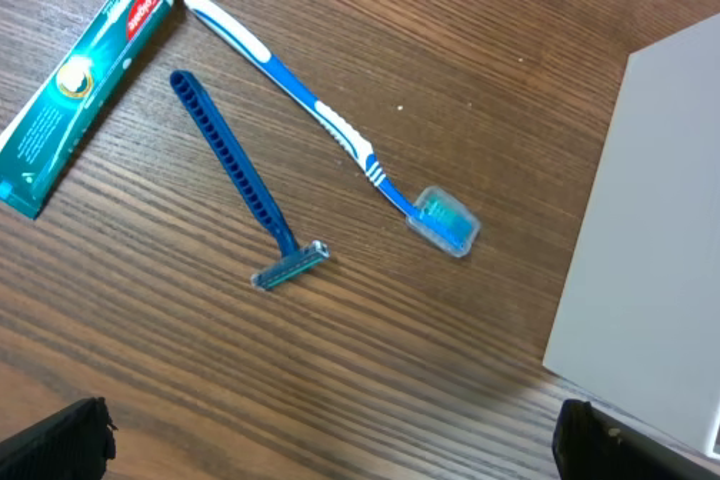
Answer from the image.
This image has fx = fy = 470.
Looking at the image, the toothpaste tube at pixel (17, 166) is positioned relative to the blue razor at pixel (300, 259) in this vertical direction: up.
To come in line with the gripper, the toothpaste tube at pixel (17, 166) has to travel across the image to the right.
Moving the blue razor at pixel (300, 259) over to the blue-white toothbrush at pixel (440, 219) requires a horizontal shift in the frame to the right.
